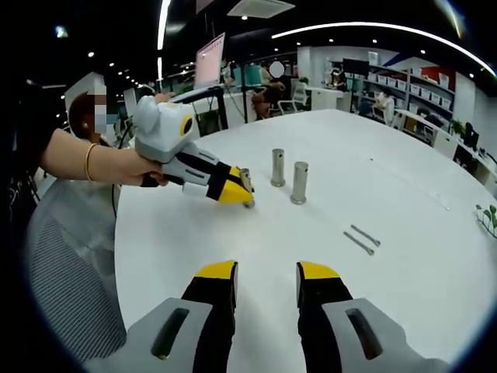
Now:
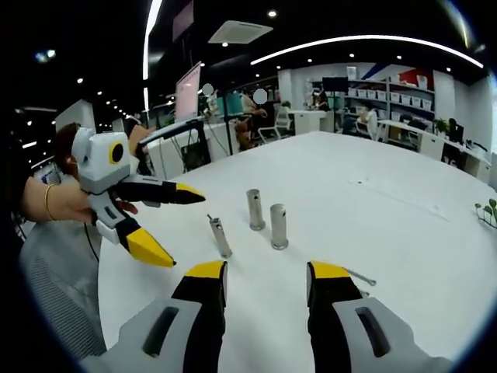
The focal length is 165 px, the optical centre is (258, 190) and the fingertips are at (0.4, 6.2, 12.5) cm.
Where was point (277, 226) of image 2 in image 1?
[298, 182]
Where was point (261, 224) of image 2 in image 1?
[281, 181]
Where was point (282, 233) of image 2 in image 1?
[302, 190]
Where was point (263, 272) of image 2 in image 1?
[283, 222]
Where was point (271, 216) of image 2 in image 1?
[294, 172]
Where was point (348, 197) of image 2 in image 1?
[361, 171]
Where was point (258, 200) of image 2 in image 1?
[282, 159]
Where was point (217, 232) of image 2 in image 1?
[246, 181]
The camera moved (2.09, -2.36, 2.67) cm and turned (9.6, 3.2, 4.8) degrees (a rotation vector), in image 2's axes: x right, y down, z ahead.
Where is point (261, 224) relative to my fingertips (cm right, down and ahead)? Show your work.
Same point in image 1: (281, 181)
Lens distortion: small
Corrected for the turn = (281, 181) rotated by (-9.6, -3.2, -4.8) degrees = (272, 207)
Parallax in y = 207 - 224 = -17 px
Pixels from centre = 207 - 190 = 17 px
Depth = (focal length * move down - pixels from centre * move ahead) / parallax = (165 * (-2.36) - 17 * 2.67) / (-17) = (-389.4 - 45.39) / (-17) = -434.79 / (-17) = 25.6 cm
Right of the camera = (x - centre x) * depth / focal length = (261 - 258) * 25.6 / 165 = 0.5 cm
Down from the camera = (y - centre y) * depth / focal length = (224 - 190) * 25.6 / 165 = 5.3 cm
Offset = (right, down, depth) - fingertips = (0.5, 5.3, 25.6) - (0.4, 6.2, 12.5) = (0.1, -0.9, 13.1) cm
Would closing now pinch that exact spot? no
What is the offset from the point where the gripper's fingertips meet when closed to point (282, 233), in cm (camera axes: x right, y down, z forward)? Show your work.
Same point in image 1: (302, 190)
Lens distortion: too large to triangulate
Estimated depth ~ 20.8 cm
Right of the camera ~ 3.1 cm
Down from the camera ~ 5.6 cm
Offset = (right, down, depth) - fingertips = (3.1, 5.6, 20.8) - (0.4, 6.2, 12.5) = (2.7, -0.6, 8.3) cm
Would closing now pinch that exact spot? no
